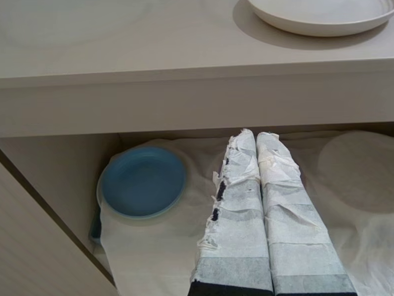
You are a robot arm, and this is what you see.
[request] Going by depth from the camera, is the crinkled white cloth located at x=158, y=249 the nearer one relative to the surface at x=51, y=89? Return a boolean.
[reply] false
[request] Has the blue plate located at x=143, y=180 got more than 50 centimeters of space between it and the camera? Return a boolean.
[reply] true
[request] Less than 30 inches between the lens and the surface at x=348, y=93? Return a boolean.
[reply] true
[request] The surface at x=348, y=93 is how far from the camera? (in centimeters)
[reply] about 37.1 centimeters
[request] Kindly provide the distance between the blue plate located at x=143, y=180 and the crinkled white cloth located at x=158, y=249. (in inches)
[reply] about 7.0 inches
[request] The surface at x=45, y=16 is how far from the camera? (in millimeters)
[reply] about 488 millimeters
